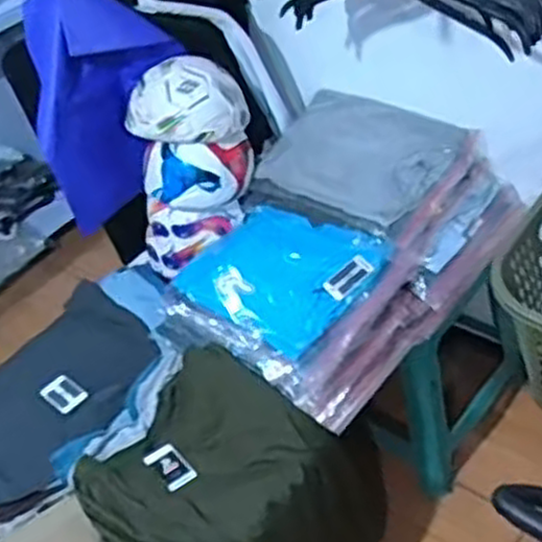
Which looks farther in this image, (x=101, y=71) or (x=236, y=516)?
(x=101, y=71)

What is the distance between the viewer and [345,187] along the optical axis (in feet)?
4.609

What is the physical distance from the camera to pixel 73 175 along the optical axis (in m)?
1.468

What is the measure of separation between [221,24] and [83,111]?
29.6cm

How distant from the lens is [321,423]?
132.1 cm

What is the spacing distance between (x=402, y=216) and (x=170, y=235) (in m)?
0.449

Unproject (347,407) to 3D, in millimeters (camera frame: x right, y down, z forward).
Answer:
(128, 227, 1325)

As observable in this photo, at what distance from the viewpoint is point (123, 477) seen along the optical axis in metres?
1.273

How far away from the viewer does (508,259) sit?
3.541 ft

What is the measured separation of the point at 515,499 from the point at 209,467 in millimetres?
604

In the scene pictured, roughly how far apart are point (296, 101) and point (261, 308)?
51.1cm

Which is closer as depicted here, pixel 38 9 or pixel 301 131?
pixel 38 9

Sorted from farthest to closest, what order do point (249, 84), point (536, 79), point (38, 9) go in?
1. point (249, 84)
2. point (38, 9)
3. point (536, 79)

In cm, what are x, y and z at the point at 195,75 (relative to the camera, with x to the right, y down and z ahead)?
(-13.0, -34.0, 136.4)

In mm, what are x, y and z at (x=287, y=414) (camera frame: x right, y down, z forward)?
(29, 231, 1296)

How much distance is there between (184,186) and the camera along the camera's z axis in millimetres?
1429

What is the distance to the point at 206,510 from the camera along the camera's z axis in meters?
1.244

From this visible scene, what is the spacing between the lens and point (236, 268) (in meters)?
1.413

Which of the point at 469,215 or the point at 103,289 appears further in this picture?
the point at 103,289

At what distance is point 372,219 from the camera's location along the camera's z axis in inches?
52.56

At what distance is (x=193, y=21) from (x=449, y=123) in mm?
502

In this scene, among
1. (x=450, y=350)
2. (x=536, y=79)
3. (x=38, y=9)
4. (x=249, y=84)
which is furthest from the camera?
(x=450, y=350)

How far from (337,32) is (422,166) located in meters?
0.299
